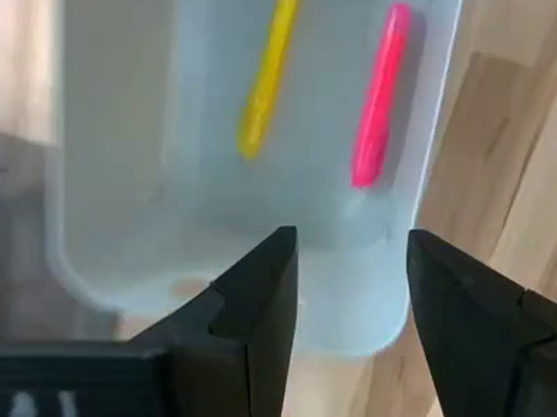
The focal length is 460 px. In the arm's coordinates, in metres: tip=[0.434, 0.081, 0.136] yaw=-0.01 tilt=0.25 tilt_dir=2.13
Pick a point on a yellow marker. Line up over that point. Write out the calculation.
Yellow marker: pixel (269, 67)
Where the gripper would land: (373, 176)
Error right in the image ≈ -0.051 m
Error up in the image ≈ 0.053 m
Image right, in the arm's axes = (cos(yaw), sin(yaw)) = (cos(-0.01), sin(-0.01)) = (1.000, -0.010)
Image up, in the arm's axes = (-sin(yaw), cos(yaw)) = (0.010, 1.000)
Move = error right × image right + error up × image up = -0.051 × (1.000, -0.010) + 0.053 × (0.010, 1.000) = (-0.050, 0.054) m
Target = tip + move = (0.434, 0.081) + (-0.050, 0.054) = (0.384, 0.135) m
Length of the move = √((-0.050)² + 0.054²) = 0.074 m
Lined up to begin with (within 0.02 m)? 0.074 ≥ 0.02, so no
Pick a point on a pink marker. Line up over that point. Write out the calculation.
Pink marker: pixel (380, 94)
Where the gripper would land: (373, 176)
Error right in the image ≈ 0.003 m
Error up in the image ≈ 0.041 m
Image right, in the arm's axes = (cos(yaw), sin(yaw)) = (cos(-0.01), sin(-0.01)) = (1.000, -0.010)
Image up, in the arm's axes = (-sin(yaw), cos(yaw)) = (0.010, 1.000)
Move = error right × image right + error up × image up = 0.003 × (1.000, -0.010) + 0.041 × (0.010, 1.000) = (0.003, 0.041) m
Target = tip + move = (0.434, 0.081) + (0.003, 0.041) = (0.437, 0.122) m
Length of the move = √(0.003² + 0.041²) = 0.041 m
Lined up to begin with (within 0.02 m)? 0.041 ≥ 0.02, so no
